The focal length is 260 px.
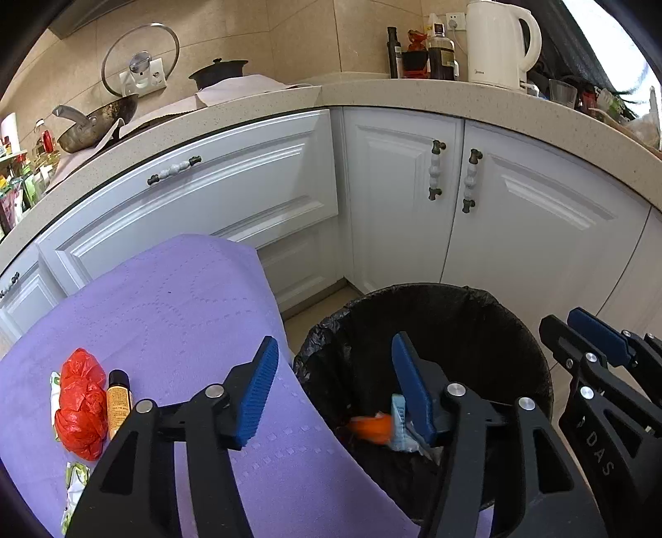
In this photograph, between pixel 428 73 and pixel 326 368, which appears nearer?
pixel 326 368

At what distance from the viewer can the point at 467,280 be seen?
480 mm

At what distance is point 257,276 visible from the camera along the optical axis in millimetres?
316

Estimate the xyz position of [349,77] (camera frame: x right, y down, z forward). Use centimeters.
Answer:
(4.6, -61.2, 59.6)

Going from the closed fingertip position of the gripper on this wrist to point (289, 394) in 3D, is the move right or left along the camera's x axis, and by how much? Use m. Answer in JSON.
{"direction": "left", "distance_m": 0.026}

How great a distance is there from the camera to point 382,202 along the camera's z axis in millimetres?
593

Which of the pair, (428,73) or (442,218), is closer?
(442,218)

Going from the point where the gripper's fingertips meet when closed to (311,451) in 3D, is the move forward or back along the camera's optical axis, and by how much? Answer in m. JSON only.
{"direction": "back", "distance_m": 0.021}

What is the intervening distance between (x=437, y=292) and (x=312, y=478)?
10.07 inches

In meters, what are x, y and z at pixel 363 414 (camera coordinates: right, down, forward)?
(0.040, 0.188, 0.311)

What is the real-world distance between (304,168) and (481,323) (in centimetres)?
51.4

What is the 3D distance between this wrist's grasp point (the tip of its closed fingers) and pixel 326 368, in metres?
0.149

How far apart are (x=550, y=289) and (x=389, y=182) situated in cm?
40.9

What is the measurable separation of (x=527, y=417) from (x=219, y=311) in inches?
8.25

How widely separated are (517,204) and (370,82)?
359 mm

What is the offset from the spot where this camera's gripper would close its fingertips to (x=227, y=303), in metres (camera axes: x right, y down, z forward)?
(-0.089, -0.013, 0.069)

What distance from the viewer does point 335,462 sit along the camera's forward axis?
106mm

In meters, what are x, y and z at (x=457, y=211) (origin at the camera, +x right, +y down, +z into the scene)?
(0.232, -0.126, 0.427)

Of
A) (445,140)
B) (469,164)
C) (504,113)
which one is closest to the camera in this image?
(504,113)

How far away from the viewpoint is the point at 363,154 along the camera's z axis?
1.847ft

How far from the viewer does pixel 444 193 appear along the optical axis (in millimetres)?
429

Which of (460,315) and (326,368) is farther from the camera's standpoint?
(460,315)

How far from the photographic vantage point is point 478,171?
34.9 cm

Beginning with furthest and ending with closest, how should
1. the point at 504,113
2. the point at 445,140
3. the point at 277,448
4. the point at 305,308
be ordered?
the point at 305,308
the point at 445,140
the point at 504,113
the point at 277,448

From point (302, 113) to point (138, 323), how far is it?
54.0 cm

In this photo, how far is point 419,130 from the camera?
401 mm

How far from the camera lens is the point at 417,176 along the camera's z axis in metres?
0.466
